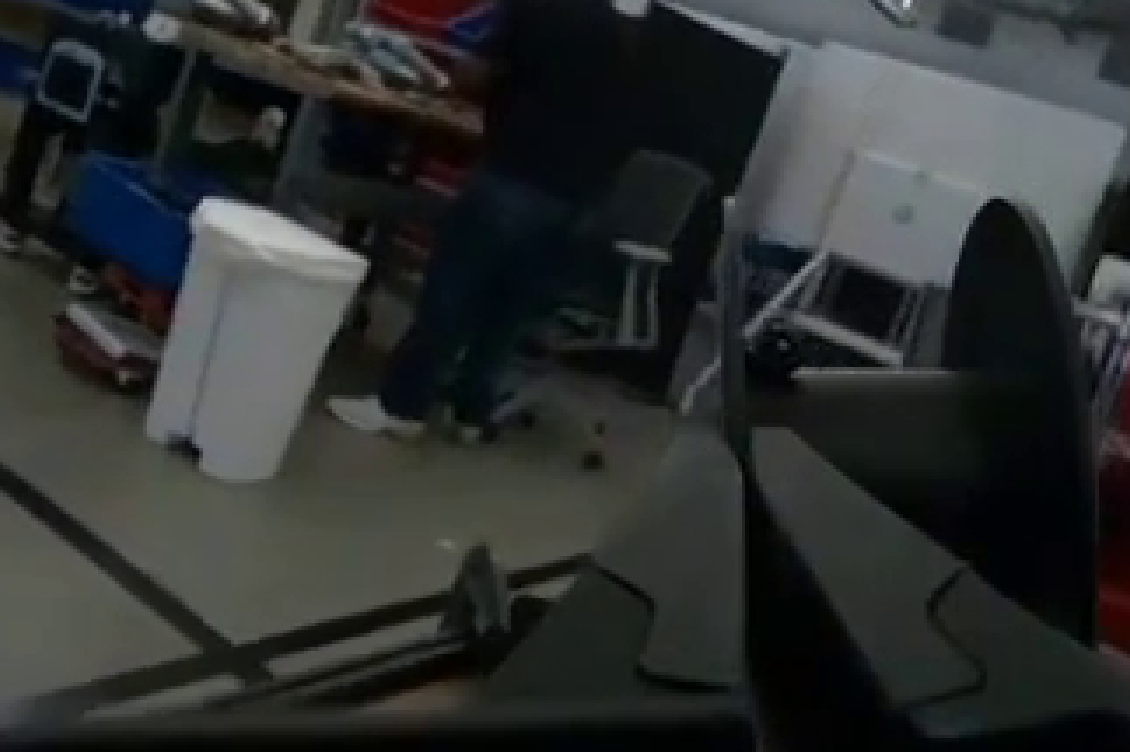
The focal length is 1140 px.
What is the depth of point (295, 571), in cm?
237.0
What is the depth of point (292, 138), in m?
3.476
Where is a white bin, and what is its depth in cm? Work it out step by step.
Location: (274, 278)
Edge pixels: (176, 315), (317, 377)
Apparent span = √((317 − 176)² + (377 − 315)²) = 154 px
Real span ≈ 35.9 cm
Distance = focal length × real span / apparent span = 1140 × 35.9 / 154 = 265.8 cm
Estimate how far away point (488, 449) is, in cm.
363.6
